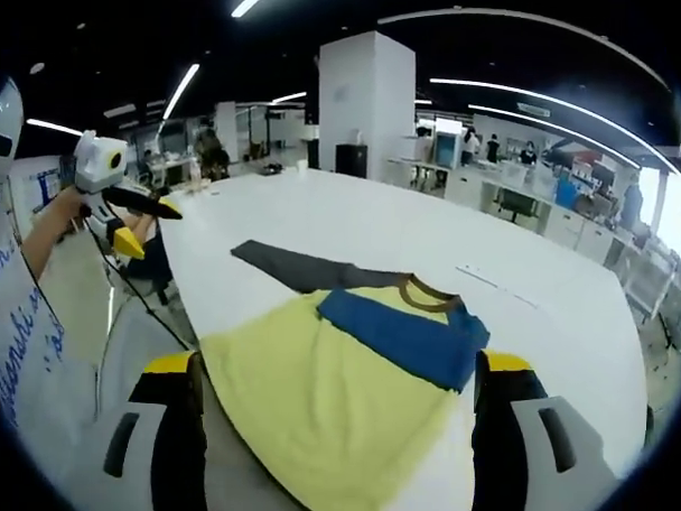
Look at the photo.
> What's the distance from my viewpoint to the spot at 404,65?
2494 millimetres
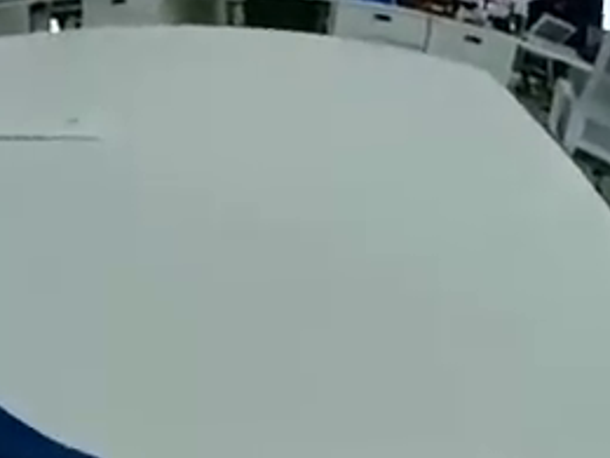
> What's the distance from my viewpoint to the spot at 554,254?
296 millimetres
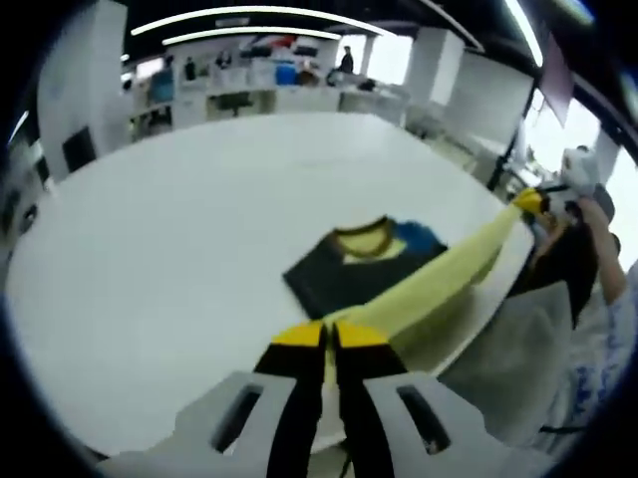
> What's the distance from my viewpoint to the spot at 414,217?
484 millimetres
